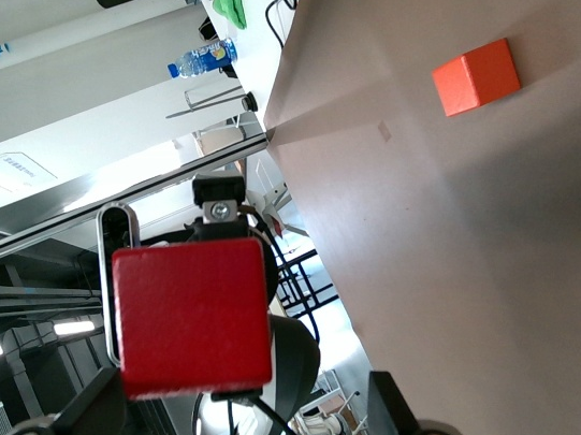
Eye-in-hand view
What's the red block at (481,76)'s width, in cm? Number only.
4.7
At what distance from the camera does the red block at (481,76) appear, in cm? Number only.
36.5
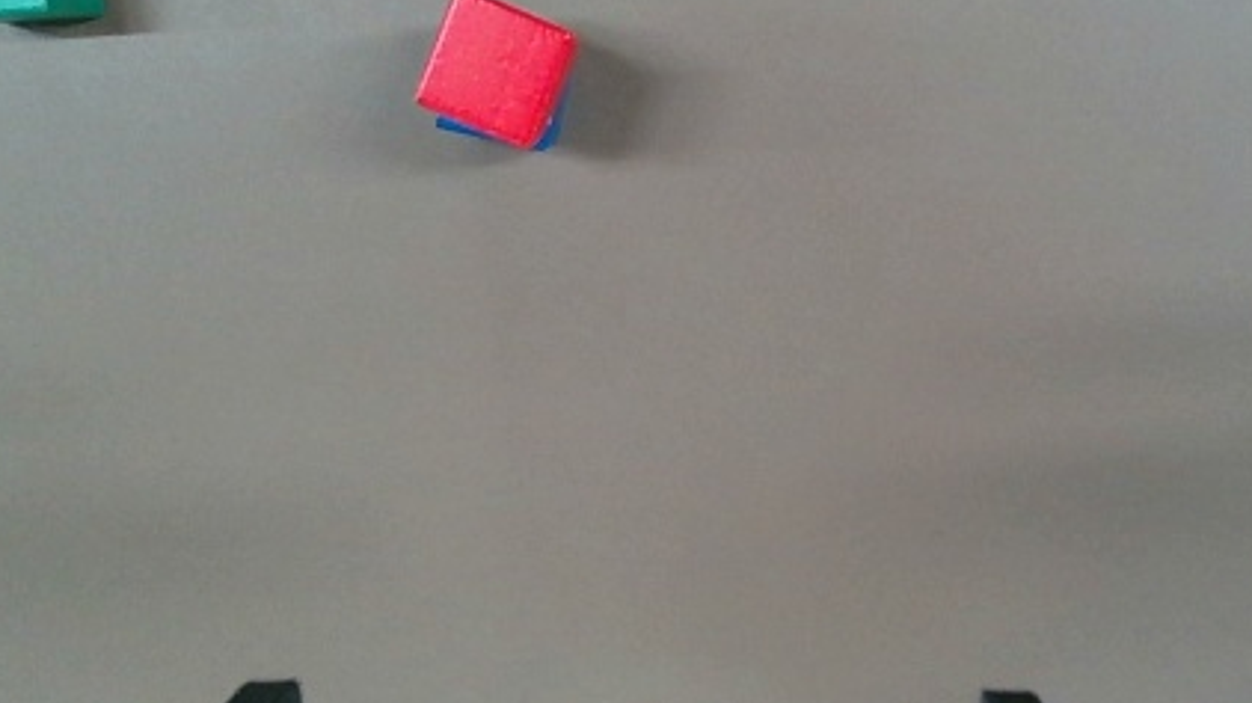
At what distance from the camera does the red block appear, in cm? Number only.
46.0
